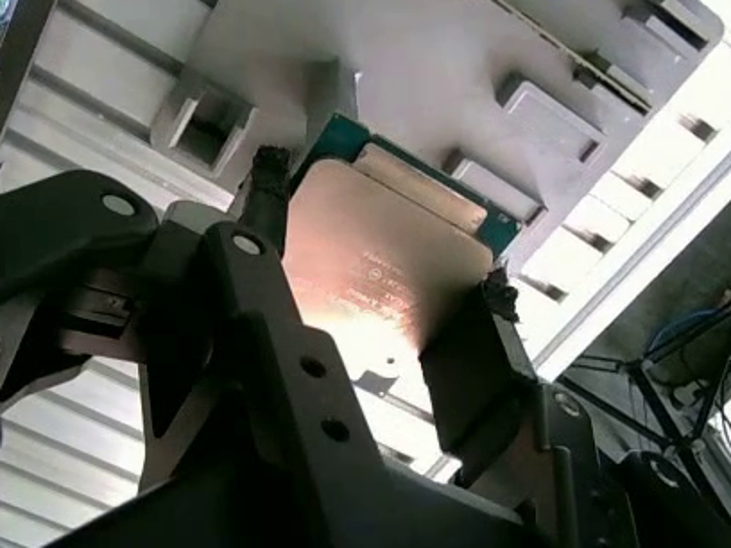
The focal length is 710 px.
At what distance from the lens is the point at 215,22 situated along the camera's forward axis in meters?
0.35

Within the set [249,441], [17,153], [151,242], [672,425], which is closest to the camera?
[249,441]

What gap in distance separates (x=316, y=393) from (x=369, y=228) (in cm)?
6.3

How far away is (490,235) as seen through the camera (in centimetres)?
14.3

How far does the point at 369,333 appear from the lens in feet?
0.50

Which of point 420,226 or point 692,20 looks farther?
point 692,20

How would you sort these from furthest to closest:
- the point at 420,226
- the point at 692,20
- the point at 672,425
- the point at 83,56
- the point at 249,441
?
the point at 672,425, the point at 83,56, the point at 692,20, the point at 420,226, the point at 249,441

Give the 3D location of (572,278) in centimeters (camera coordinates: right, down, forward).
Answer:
(12.3, 0.3, 43.4)

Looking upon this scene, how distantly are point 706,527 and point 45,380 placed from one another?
3.84 inches

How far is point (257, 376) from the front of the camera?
82mm

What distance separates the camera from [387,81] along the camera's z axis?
1.195ft

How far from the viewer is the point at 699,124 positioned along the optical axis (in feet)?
1.29

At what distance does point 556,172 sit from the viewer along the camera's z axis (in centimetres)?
39.2

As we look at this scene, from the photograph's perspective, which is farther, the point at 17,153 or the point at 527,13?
the point at 17,153

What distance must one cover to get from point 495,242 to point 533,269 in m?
0.29

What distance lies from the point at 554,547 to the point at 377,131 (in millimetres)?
312

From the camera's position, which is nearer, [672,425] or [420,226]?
[420,226]

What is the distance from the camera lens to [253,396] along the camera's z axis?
82mm

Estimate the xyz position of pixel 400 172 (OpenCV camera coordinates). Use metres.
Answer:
(0.006, -0.019, 0.136)

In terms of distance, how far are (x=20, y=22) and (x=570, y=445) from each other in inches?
12.98

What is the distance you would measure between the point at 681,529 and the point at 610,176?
0.33m

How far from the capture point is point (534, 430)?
111 millimetres

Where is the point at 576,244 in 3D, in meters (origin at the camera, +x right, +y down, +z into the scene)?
(0.122, -0.017, 0.423)
